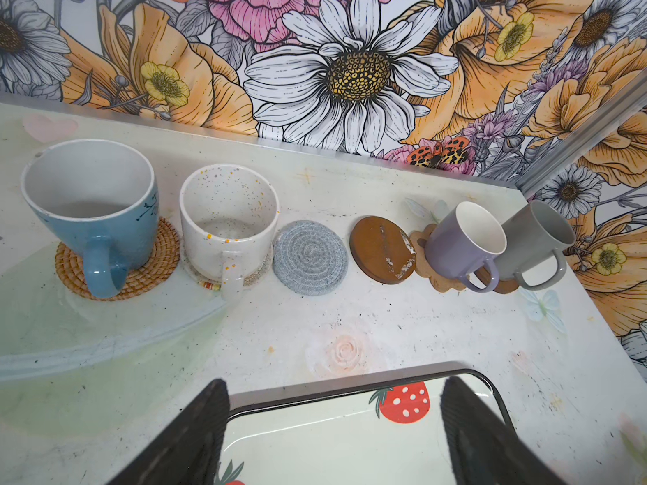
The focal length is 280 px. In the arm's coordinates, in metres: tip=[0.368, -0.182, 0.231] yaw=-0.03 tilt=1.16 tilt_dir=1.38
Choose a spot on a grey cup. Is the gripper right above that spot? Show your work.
Grey cup: at (540, 233)
Spot straight below the gripper: (254, 445)
Error right in the picture ≈ 0.351 m
Error up in the picture ≈ 0.233 m
Picture right, in the arm's axes = (cos(yaw), sin(yaw)) = (cos(-0.03), sin(-0.03)) = (1.000, -0.030)
Picture up, in the arm's axes = (-sin(yaw), cos(yaw)) = (0.030, 1.000)
Move = error right * picture right + error up * picture up = 0.351 * (1.000, -0.030) + 0.233 * (0.030, 1.000) = (0.358, 0.222) m
Target = tip + move = (0.368, -0.182) + (0.358, 0.222) = (0.726, 0.040) m
Distance to move = sqrt(0.358^2 + 0.222^2) = 0.421 m
Lined up (within 0.02 m)? 0.421 >= 0.02, so no
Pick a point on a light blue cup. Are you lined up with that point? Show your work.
Light blue cup: at (88, 182)
Spot straight below the gripper: (254, 445)
Error right in the picture ≈ -0.186 m
Error up in the picture ≈ 0.175 m
Picture right, in the arm's axes = (cos(yaw), sin(yaw)) = (cos(-0.03), sin(-0.03)) = (1.000, -0.030)
Picture up, in the arm's axes = (-sin(yaw), cos(yaw)) = (0.030, 1.000)
Move = error right * picture right + error up * picture up = -0.186 * (1.000, -0.030) + 0.175 * (0.030, 1.000) = (-0.181, 0.181) m
Target = tip + move = (0.368, -0.182) + (-0.181, 0.181) = (0.187, -0.001) m
Distance to move = sqrt((-0.181)^2 + 0.181^2) = 0.256 m
Lined up (within 0.02 m)? 0.256 >= 0.02, so no
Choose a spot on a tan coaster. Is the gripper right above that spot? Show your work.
Tan coaster: at (153, 273)
Spot straight below the gripper: (254, 445)
Error right in the picture ≈ -0.130 m
Error up in the picture ≈ 0.140 m
Picture right, in the arm's axes = (cos(yaw), sin(yaw)) = (cos(-0.03), sin(-0.03)) = (1.000, -0.030)
Picture up, in the arm's axes = (-sin(yaw), cos(yaw)) = (0.030, 1.000)
Move = error right * picture right + error up * picture up = -0.130 * (1.000, -0.030) + 0.140 * (0.030, 1.000) = (-0.126, 0.144) m
Target = tip + move = (0.368, -0.182) + (-0.126, 0.144) = (0.242, -0.038) m
Distance to move = sqrt((-0.126)^2 + 0.144^2) = 0.191 m
Lined up (within 0.02 m)? 0.191 >= 0.02, so no
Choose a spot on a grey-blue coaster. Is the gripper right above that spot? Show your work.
Grey-blue coaster: at (310, 252)
Spot straight below the gripper: (254, 445)
Error right in the picture ≈ 0.039 m
Error up in the picture ≈ 0.204 m
Picture right, in the arm's axes = (cos(yaw), sin(yaw)) = (cos(-0.03), sin(-0.03)) = (1.000, -0.030)
Picture up, in the arm's axes = (-sin(yaw), cos(yaw)) = (0.030, 1.000)
Move = error right * picture right + error up * picture up = 0.039 * (1.000, -0.030) + 0.204 * (0.030, 1.000) = (0.045, 0.203) m
Target = tip + move = (0.368, -0.182) + (0.045, 0.203) = (0.413, 0.021) m
Distance to move = sqrt(0.045^2 + 0.203^2) = 0.208 m
Lined up (within 0.02 m)? 0.208 >= 0.02, so no
